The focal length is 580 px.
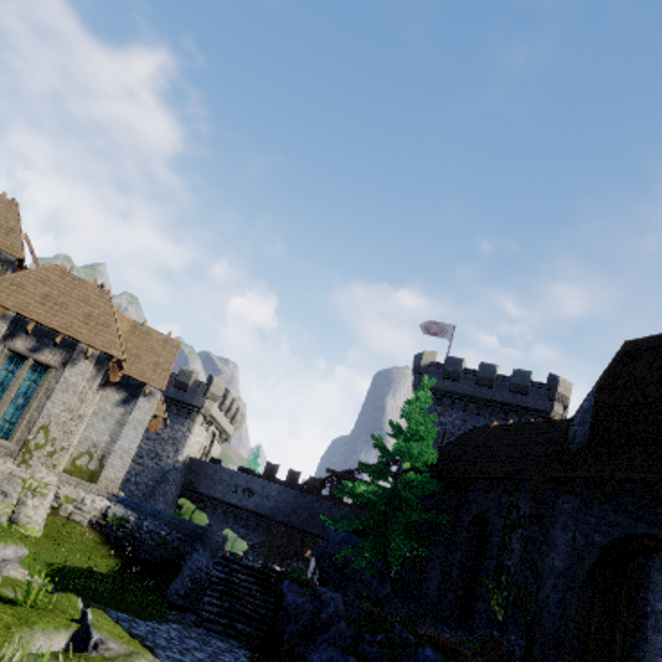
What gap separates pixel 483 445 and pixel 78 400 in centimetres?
1797

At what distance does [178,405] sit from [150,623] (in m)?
35.9

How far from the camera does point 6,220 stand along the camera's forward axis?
28.5 metres

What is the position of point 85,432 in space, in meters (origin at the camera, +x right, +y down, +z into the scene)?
(-11.90, 4.90, 27.69)

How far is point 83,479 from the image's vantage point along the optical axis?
1073 inches

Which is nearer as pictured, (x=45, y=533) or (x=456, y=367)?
(x=45, y=533)

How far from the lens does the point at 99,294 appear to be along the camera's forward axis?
27652mm

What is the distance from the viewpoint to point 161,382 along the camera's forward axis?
29.5 m

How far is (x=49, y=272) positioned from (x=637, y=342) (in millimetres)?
24430

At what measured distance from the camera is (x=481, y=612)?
68.5 ft

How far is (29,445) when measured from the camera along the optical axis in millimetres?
23733

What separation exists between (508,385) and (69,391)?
3120cm

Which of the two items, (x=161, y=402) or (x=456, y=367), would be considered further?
(x=456, y=367)

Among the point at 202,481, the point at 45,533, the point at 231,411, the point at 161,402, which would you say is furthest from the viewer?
the point at 231,411

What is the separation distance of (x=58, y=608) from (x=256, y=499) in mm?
35924

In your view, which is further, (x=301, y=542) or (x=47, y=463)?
(x=301, y=542)

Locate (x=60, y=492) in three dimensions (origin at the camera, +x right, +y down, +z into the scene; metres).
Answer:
(-11.76, 6.96, 24.89)

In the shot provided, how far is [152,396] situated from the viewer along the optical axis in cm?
2919

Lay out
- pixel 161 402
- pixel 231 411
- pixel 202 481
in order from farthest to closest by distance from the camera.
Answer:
pixel 231 411
pixel 202 481
pixel 161 402

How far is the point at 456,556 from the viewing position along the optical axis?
2326 cm

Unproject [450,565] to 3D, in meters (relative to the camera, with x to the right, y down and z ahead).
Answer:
(4.71, 9.31, 23.30)

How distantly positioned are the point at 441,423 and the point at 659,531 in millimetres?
31529

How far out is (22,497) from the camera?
23.1m
